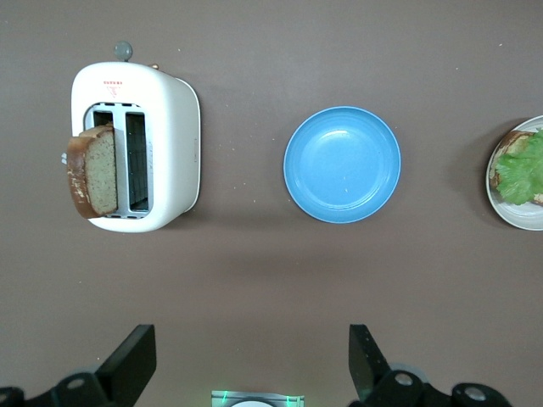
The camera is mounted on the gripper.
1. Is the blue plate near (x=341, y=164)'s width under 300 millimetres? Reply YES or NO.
YES
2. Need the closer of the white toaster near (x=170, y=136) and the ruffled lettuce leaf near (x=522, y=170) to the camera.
the white toaster
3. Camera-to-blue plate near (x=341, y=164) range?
about 575 millimetres
